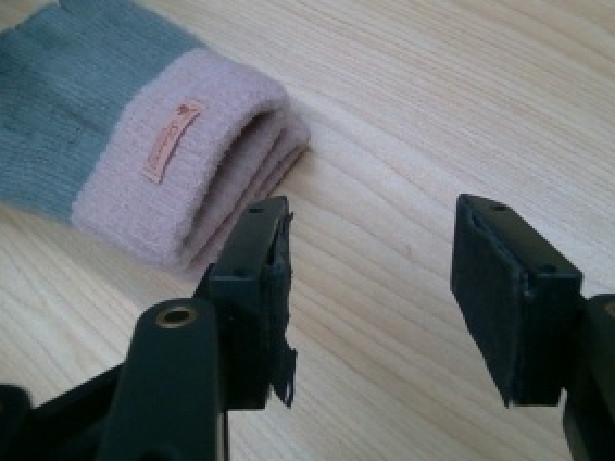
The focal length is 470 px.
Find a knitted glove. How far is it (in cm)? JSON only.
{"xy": [144, 135], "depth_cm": 16.8}
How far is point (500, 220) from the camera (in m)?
0.089
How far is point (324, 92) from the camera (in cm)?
21.1
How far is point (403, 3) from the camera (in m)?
0.226
